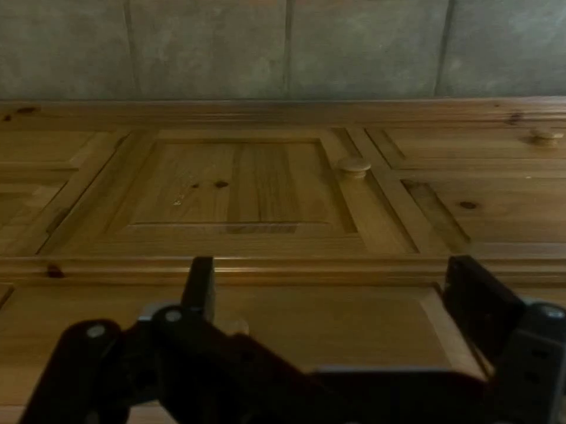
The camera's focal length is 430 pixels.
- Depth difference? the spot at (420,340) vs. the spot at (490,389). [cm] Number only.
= 25.5
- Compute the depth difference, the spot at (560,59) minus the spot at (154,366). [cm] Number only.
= 80.2
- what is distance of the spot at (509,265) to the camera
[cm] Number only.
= 42.2
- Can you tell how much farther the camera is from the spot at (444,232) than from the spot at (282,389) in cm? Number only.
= 39.4
